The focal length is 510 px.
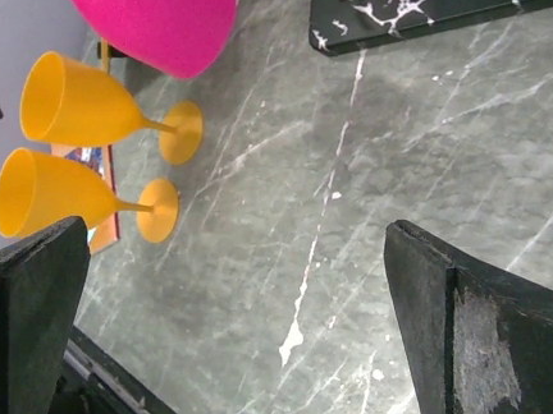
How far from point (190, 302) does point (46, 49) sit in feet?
1.578

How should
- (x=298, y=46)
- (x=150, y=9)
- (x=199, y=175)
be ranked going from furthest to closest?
(x=199, y=175) → (x=298, y=46) → (x=150, y=9)

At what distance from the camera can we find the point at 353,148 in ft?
1.374

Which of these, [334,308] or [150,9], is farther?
[334,308]

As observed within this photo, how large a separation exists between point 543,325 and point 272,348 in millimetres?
392

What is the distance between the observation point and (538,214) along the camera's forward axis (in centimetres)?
32.8

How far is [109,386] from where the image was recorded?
23.46 inches

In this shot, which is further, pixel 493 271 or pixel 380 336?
pixel 380 336

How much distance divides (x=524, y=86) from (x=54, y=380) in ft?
1.096

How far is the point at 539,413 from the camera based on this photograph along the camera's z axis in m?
0.077

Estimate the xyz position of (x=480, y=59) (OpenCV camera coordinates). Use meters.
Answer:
(0.147, -0.107, 0.360)

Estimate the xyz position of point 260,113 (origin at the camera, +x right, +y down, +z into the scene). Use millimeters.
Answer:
(-16, -93, 491)

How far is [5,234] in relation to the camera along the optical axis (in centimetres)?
45.0

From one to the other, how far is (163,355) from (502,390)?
1.634ft

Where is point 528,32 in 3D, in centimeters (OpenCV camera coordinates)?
(17.2, -12.0, 34.1)

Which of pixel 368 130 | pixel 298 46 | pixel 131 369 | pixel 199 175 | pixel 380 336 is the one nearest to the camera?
pixel 380 336

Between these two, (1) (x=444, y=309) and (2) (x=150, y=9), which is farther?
(2) (x=150, y=9)

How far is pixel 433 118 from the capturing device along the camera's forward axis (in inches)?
14.90

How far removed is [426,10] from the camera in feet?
1.213

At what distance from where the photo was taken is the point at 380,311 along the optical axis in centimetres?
38.9

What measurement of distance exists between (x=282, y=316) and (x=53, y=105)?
299 millimetres

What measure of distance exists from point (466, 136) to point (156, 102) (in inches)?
14.96

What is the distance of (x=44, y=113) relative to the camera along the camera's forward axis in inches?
18.67
